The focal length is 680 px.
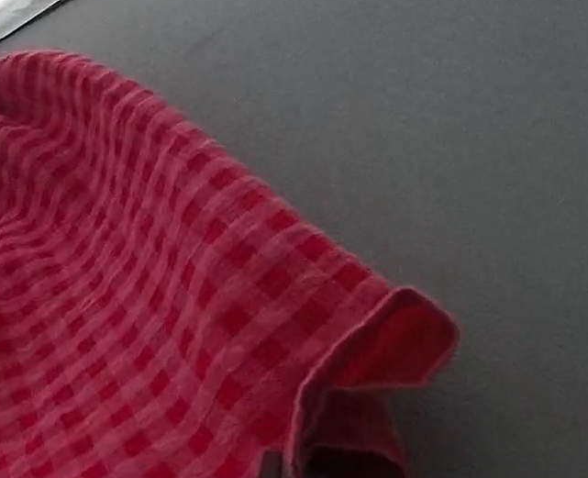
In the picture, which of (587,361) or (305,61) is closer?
(587,361)

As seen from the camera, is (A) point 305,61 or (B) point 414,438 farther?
(A) point 305,61

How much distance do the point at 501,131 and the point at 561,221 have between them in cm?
4.8

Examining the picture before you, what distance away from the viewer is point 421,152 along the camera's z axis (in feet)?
0.81

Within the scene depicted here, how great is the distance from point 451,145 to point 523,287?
6.9cm

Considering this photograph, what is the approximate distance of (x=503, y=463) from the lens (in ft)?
0.53

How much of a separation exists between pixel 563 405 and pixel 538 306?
0.03 m

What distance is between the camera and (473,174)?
0.23 m

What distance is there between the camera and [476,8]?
0.29 meters

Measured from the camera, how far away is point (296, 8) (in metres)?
0.35

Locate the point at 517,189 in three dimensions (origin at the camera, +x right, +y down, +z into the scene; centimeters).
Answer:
(7.3, -1.7, 21.8)

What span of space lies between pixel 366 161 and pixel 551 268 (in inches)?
3.39

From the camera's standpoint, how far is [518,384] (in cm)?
17.5

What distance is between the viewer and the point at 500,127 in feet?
0.78

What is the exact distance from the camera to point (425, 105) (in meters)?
0.26

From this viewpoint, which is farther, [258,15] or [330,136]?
[258,15]

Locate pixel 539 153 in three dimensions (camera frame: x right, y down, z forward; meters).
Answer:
(0.084, -0.030, 0.224)

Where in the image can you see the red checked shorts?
(66, 306)
